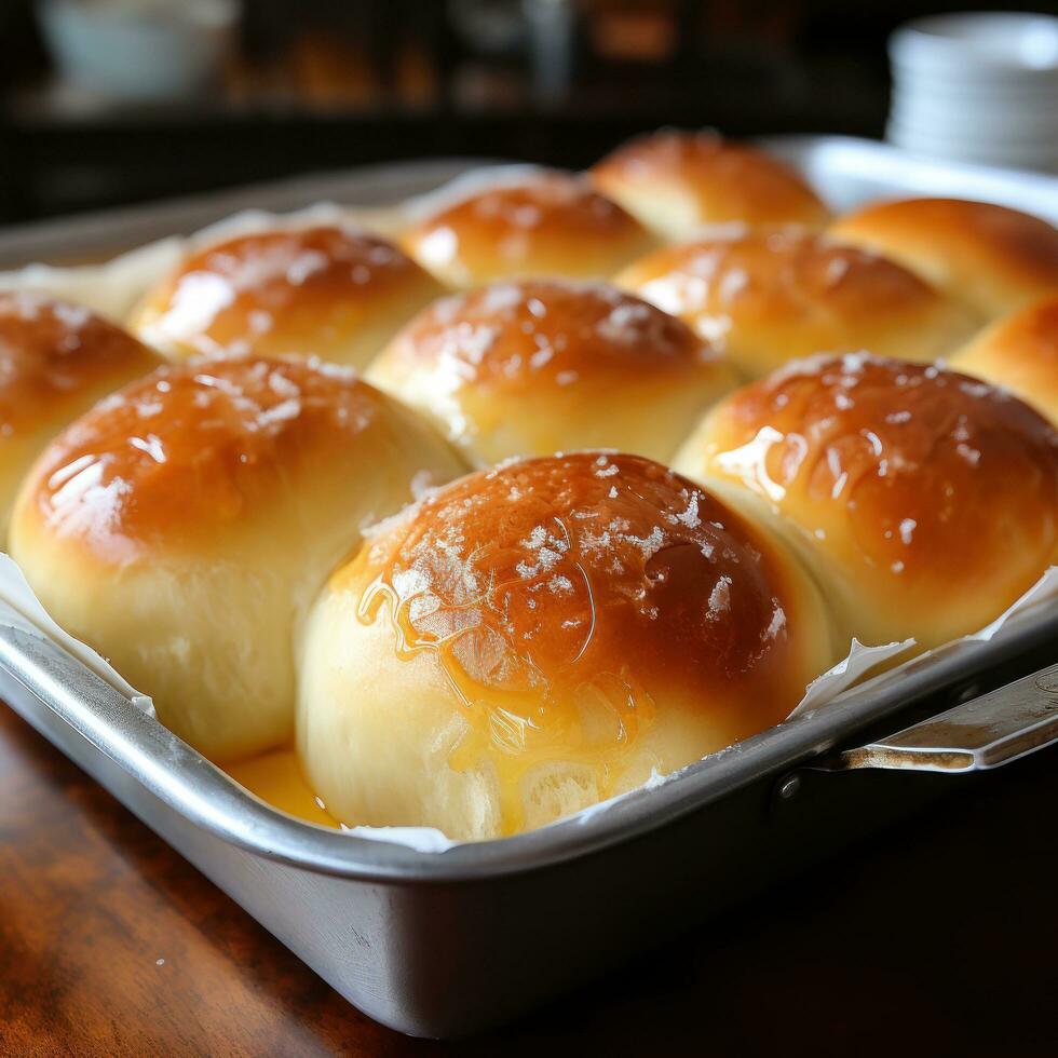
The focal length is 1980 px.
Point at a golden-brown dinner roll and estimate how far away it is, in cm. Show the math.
Position in the image: (548, 647)
Edge pixels: (298, 716), (803, 573)
Apparent span = √((803 − 298)² + (716 − 573)²) = 525 px
Physical span ≈ 7.6 cm
Distance = focal length × physical span ÷ apparent span = 1980 × 7.6 ÷ 525 = 28.7 cm
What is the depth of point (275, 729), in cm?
31.3
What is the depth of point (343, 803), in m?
0.293
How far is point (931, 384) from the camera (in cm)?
34.0
